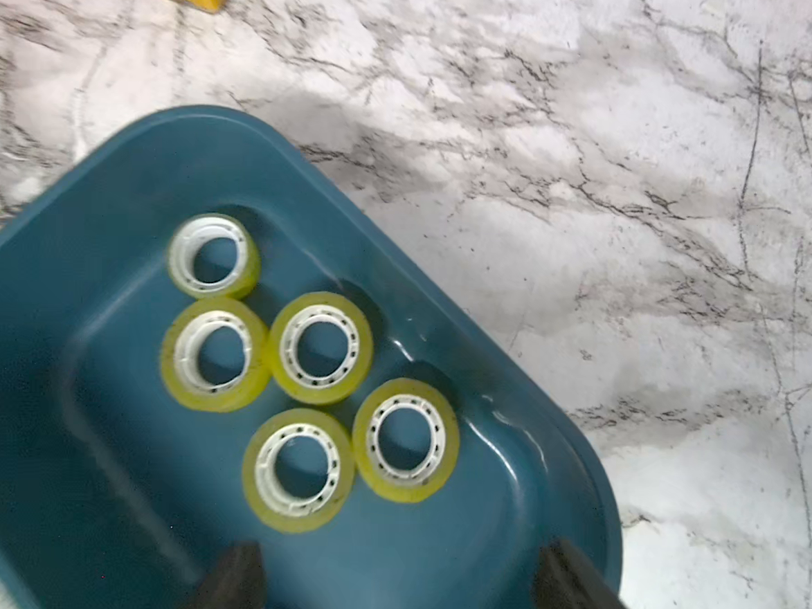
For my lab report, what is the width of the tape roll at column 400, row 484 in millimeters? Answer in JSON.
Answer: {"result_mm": 47}
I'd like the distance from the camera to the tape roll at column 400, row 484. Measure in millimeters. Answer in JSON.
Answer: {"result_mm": 202}
